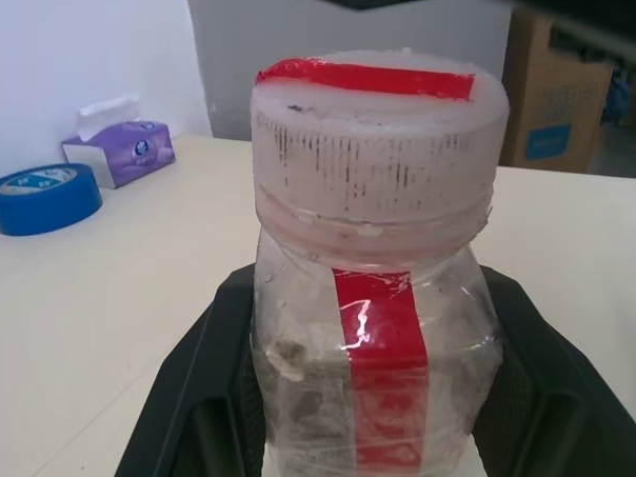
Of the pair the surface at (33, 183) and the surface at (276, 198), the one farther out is the surface at (33, 183).
